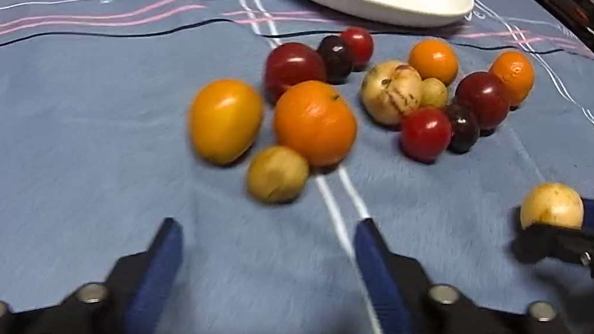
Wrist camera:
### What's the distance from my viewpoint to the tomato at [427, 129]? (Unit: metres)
About 0.184m.

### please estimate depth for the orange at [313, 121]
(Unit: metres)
Looks like 0.168m.

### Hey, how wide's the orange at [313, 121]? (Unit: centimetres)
4.3cm or so.

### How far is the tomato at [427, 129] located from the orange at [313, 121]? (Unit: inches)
Roughly 2.7in in a straight line.

